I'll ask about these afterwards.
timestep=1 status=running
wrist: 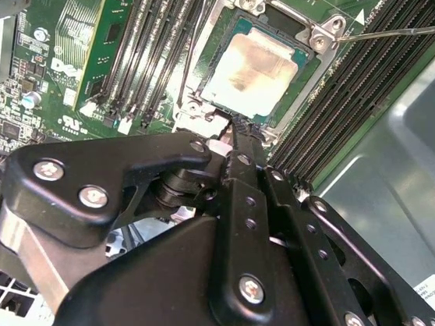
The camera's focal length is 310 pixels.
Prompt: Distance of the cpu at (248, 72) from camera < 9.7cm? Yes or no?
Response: No

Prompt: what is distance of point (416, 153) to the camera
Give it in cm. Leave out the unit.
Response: 16.9

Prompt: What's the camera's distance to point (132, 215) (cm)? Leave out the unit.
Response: 9.8

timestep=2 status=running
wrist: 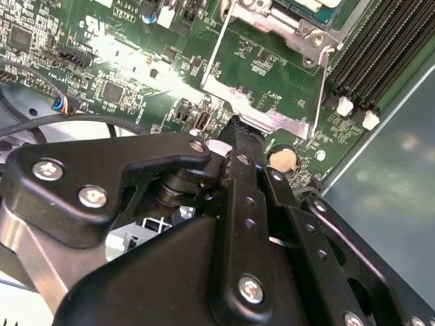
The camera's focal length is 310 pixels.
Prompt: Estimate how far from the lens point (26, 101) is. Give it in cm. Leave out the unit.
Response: 21.1

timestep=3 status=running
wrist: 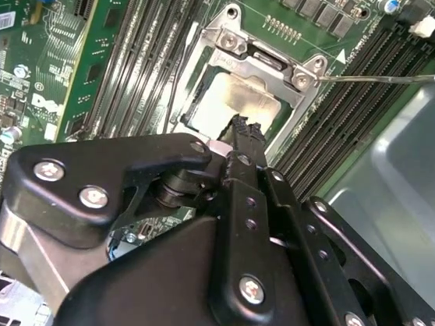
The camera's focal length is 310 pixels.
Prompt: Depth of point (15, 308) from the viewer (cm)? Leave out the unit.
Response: 23.6

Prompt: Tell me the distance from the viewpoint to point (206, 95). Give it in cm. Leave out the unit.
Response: 17.6

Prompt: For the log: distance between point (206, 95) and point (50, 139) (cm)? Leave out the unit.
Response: 10.8

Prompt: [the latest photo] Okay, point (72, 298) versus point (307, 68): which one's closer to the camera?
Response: point (72, 298)

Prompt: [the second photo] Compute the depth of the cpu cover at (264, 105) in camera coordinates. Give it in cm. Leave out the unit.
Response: 20.1

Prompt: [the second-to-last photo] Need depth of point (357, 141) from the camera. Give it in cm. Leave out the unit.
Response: 21.5

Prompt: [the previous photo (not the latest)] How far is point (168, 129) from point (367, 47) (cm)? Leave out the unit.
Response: 13.4

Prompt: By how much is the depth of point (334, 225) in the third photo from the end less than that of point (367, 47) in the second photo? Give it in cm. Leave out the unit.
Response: 7.0

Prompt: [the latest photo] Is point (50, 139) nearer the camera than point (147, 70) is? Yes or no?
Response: No

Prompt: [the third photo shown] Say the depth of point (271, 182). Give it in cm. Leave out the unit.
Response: 12.1

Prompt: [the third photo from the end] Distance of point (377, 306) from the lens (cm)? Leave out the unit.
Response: 9.0

